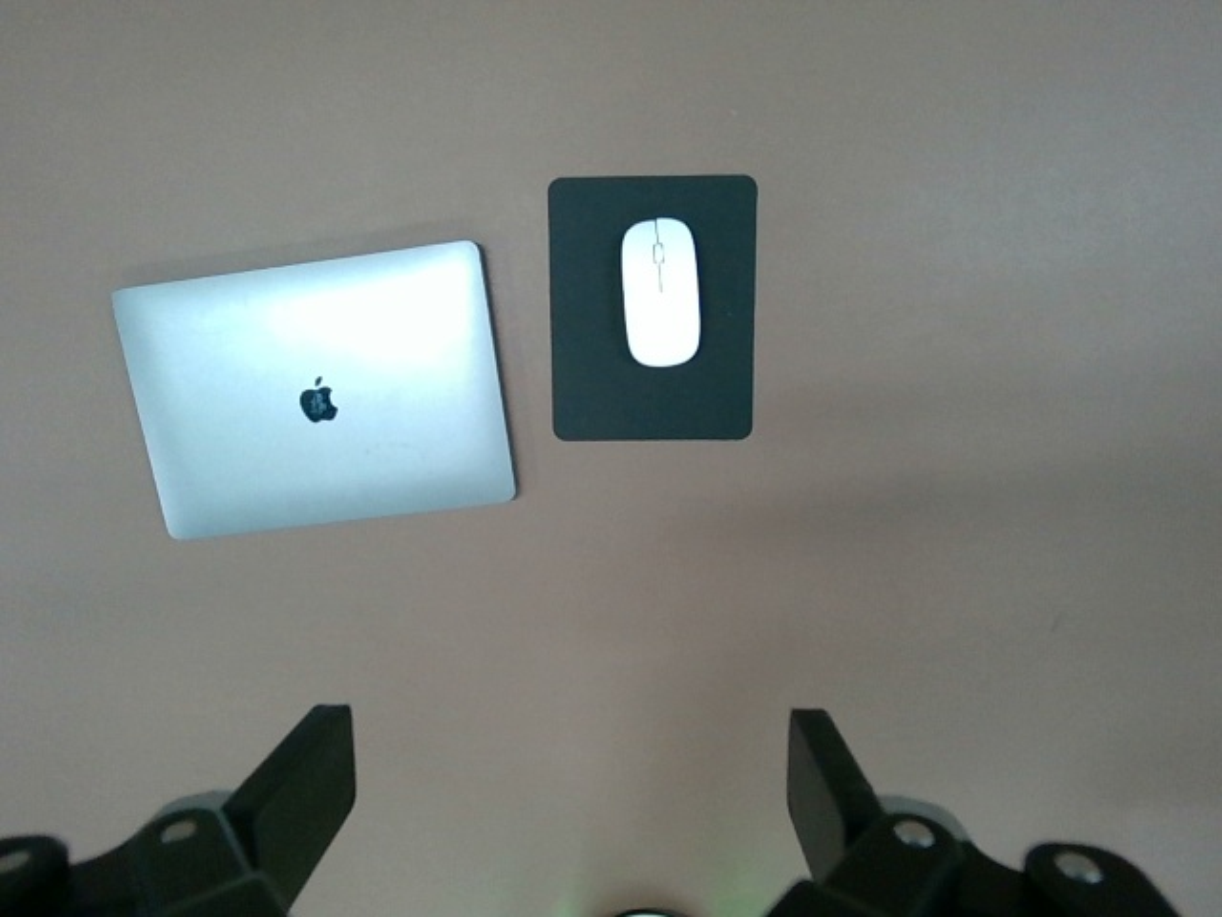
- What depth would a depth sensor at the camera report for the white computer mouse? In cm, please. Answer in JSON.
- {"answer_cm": 56.9}
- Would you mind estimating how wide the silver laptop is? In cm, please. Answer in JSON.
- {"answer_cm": 21.1}
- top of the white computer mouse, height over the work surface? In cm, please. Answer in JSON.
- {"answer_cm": 2.2}
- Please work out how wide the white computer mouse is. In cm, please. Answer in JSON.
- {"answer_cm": 5.8}
